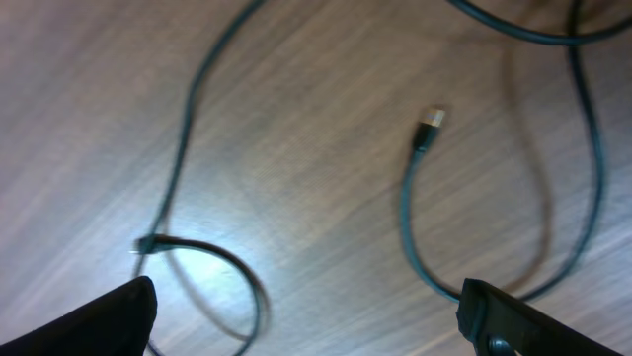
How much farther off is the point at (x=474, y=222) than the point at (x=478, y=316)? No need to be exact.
0.15 m.
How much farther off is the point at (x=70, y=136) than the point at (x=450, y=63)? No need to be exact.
0.09 m.
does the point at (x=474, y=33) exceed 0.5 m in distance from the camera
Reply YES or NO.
NO.
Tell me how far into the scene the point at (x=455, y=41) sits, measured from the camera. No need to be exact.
0.23 m.
